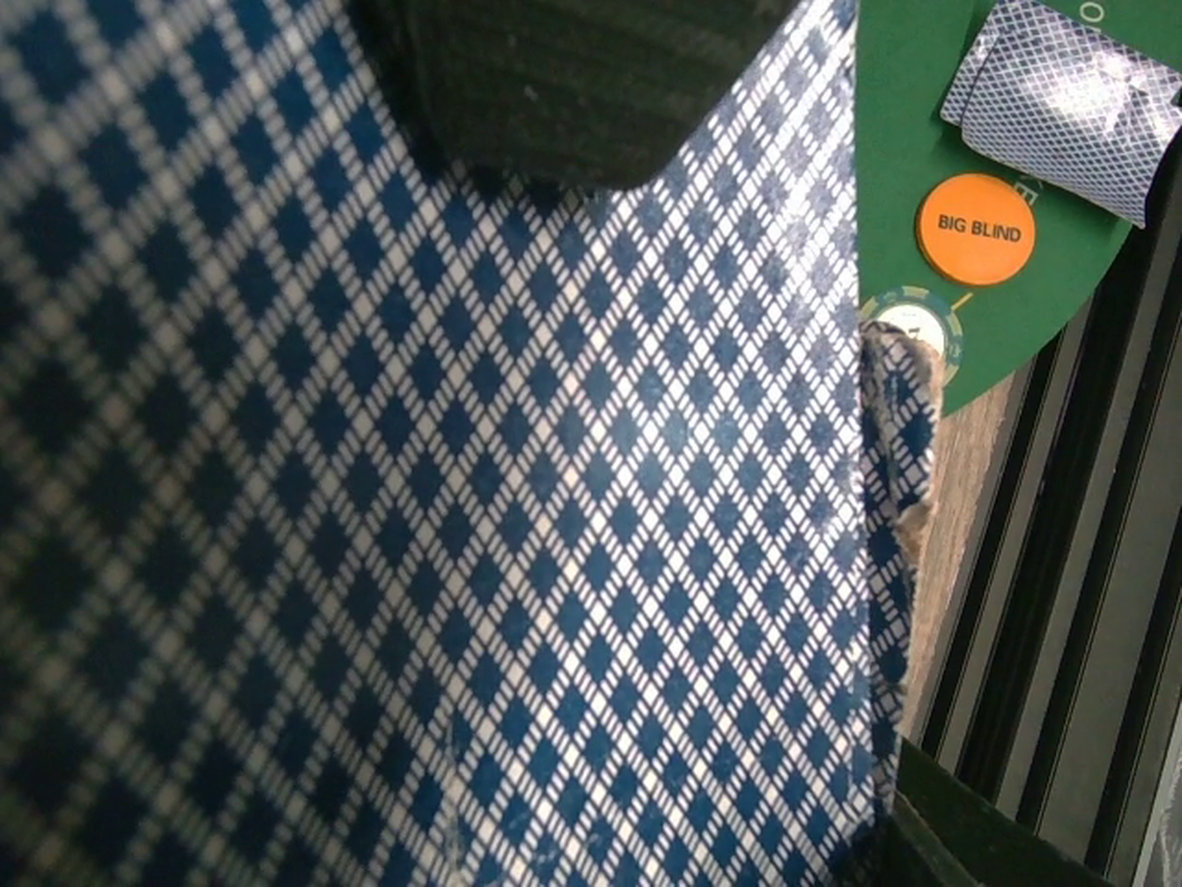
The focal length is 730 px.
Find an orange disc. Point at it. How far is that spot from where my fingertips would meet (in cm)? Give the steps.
Where the fingertips would meet: at (603, 713), depth: about 9.5 cm
Orange disc: at (974, 226), depth: about 30.1 cm
Ahead = object depth - fingertip depth = 30.1 - 9.5 = 20.6 cm
Right of the fingertips: about 15.7 cm
Down from the fingertips: about -12.8 cm
Straight-line distance = sqrt(ahead^2 + right^2 + down^2) = sqrt(20.6^2 + 15.7^2 + (-12.8)^2) = 28.9 cm
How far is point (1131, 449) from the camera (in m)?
0.296
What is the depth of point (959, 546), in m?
0.292
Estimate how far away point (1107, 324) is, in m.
0.304
